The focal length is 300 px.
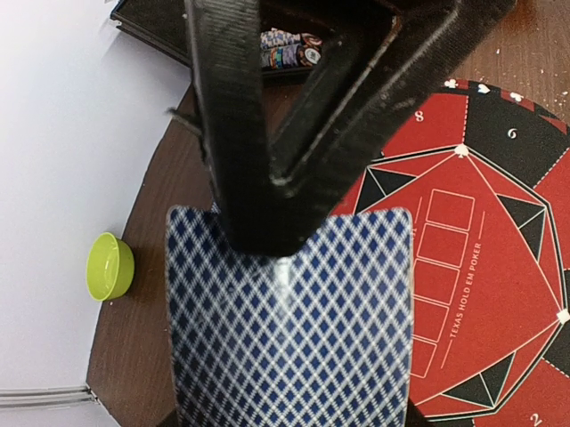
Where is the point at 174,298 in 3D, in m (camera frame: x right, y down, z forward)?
(-0.026, 0.017, 0.060)

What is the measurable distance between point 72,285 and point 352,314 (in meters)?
0.55

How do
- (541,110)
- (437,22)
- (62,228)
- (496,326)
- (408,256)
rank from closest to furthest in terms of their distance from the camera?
1. (437,22)
2. (408,256)
3. (496,326)
4. (541,110)
5. (62,228)

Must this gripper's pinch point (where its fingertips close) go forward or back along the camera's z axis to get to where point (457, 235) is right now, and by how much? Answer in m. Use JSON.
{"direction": "forward", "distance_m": 0.170}

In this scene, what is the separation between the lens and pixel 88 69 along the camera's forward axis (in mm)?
356

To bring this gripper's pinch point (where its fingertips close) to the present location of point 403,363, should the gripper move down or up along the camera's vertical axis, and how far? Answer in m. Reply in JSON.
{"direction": "up", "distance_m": 0.020}

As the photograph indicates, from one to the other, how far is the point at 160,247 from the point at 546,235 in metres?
0.50

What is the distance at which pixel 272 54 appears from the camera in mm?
379

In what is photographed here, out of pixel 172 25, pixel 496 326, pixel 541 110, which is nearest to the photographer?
pixel 496 326

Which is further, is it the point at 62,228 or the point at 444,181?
the point at 62,228

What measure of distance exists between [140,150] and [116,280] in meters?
0.24

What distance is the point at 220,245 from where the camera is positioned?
63mm

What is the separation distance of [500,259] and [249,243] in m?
0.28

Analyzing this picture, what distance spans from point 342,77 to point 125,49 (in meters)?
0.51

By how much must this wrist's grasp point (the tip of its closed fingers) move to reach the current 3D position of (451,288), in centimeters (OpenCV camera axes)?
(14.9, 1.1, 16.0)

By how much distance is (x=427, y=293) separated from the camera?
0.26 metres

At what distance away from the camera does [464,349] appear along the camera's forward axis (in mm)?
232

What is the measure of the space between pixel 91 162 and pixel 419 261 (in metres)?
0.50

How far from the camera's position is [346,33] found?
74 mm

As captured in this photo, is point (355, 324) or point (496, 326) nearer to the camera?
point (355, 324)

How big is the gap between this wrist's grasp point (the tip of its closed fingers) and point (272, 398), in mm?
37

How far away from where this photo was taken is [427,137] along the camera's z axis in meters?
0.30

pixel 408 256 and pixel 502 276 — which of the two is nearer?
pixel 408 256

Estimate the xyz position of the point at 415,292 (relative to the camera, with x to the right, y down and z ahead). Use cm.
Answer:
(11.7, 6.7, 26.8)

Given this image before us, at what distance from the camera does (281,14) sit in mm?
72

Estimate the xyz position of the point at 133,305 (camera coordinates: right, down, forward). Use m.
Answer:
(-0.262, 0.136, 0.428)

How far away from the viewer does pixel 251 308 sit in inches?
2.43
